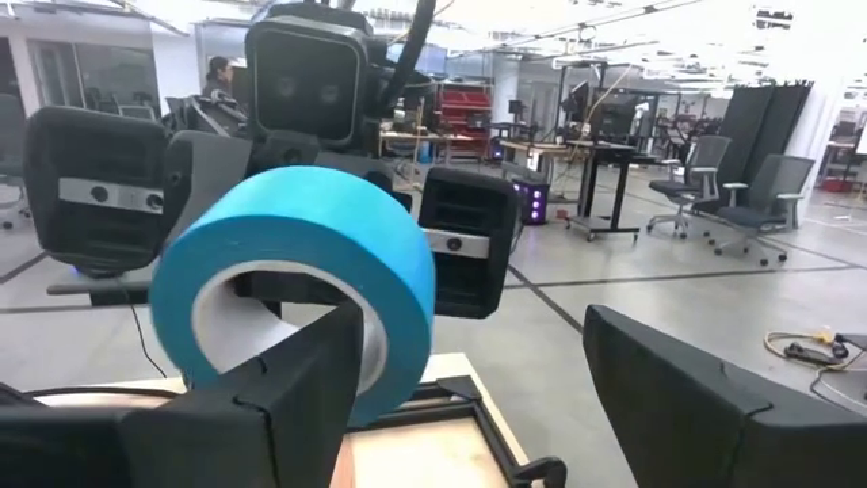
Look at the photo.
Q: Based on the wrist camera image, which vertical direction must the end effector shift to point directly at the blue tape roll at x=305, y=216? Return JSON.

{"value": "up"}

Need the left-right offset of the blue tape roll at x=305, y=216 wrt the fingertips. (Unit: centimeters) Return JSON. Use signs: + is right.

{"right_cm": -3.5}

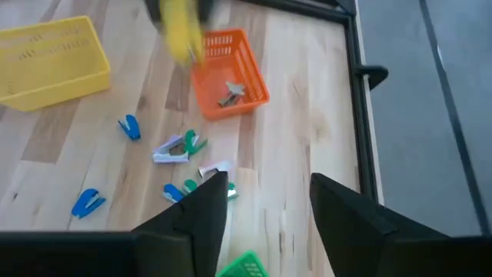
Q: Based on the wrist camera image, which vertical direction must the end effector shift to point directly at the blue staple remover at x=89, y=201? Return JSON.

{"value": "down"}

Need the left-right offset of the blue staple remover at x=89, y=201 wrt the fingertips. (Unit: centimeters) Return JSON. Positive means right.

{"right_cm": -22.5}

